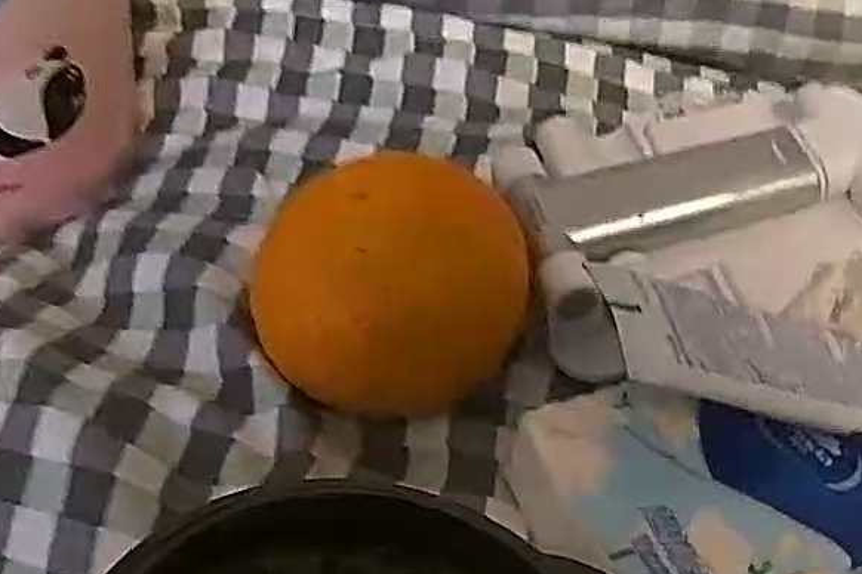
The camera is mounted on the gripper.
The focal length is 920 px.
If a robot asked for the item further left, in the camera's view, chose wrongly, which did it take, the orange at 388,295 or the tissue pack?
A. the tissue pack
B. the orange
A
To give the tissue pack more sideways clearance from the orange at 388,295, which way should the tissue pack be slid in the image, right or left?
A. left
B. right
B
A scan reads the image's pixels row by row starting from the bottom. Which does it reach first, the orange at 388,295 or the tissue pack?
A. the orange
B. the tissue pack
B
